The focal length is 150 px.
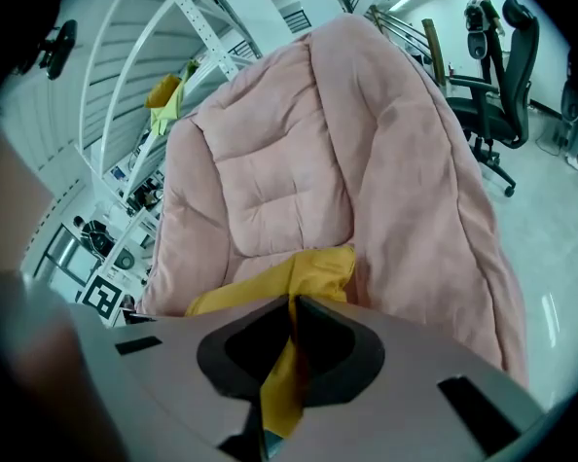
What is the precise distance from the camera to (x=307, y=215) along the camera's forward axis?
1.062 feet

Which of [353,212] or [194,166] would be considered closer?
[353,212]

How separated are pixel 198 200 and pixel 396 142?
45.5cm

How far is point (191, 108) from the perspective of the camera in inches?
21.60

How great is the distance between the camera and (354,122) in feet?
0.571

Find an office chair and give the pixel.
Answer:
(485,88)

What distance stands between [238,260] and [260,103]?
1.351 feet

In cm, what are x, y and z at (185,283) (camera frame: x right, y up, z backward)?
(-24.5, -12.5, -29.9)

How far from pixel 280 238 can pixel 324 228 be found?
11.9 cm

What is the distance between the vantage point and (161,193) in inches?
64.89

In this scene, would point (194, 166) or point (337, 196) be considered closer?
point (337, 196)

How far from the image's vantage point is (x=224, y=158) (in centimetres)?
37.4

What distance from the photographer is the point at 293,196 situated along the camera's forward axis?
35.1 cm

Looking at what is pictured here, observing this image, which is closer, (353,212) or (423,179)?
(423,179)

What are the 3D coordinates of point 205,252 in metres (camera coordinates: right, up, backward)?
(-0.222, -0.058, -0.362)

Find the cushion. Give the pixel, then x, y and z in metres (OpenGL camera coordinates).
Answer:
[286,194], at (-0.006, 0.092, -0.358)

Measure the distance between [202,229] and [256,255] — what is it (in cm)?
16.8

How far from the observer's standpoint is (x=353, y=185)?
0.241m

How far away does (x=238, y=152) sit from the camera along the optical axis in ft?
1.174
